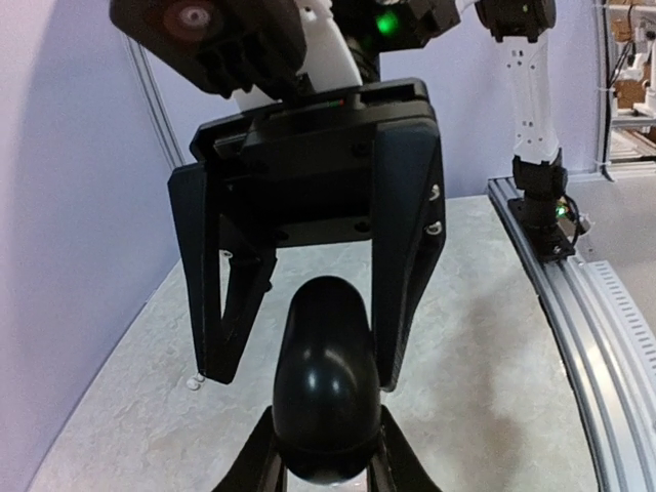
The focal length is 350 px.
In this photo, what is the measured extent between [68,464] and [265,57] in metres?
0.57

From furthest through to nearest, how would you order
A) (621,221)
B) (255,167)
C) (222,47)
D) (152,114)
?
(152,114) → (621,221) → (255,167) → (222,47)

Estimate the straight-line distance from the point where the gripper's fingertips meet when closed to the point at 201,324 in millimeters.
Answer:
51

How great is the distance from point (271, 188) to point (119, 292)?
0.62m

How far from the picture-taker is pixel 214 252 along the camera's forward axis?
0.389 ft

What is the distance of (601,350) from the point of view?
12.30 inches

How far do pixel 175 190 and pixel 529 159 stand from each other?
0.50 meters

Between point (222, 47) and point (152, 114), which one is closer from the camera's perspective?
point (222, 47)

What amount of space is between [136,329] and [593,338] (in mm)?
733

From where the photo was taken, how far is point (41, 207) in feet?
1.48

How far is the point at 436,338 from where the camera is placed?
41.5 centimetres

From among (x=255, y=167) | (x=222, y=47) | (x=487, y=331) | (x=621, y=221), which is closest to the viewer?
(x=222, y=47)

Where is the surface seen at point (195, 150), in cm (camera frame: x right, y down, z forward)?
(-5.5, -3.9, 13.8)

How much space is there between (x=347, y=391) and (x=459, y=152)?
0.74m

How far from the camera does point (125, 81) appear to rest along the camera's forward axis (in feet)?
2.16

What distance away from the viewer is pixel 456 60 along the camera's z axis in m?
0.60

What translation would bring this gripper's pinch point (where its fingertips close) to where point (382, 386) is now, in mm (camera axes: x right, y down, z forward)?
(16, -12, -1)

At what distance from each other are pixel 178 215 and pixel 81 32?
74.0 centimetres

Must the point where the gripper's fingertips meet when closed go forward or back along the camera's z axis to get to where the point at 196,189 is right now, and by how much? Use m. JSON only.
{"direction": "forward", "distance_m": 0.026}

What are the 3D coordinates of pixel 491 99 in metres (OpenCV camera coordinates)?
(0.345, -0.294, 0.627)

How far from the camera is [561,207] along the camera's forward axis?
0.49 meters

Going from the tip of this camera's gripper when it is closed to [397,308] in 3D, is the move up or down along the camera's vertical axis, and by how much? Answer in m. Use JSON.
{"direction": "up", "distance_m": 0.035}

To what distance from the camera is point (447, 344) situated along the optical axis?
0.40 metres

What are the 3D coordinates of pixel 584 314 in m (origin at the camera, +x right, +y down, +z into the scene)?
(0.342, 0.096, 0.365)

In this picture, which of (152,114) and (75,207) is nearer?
(75,207)

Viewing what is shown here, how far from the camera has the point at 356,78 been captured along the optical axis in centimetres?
12.1

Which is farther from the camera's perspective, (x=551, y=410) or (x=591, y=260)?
(x=591, y=260)
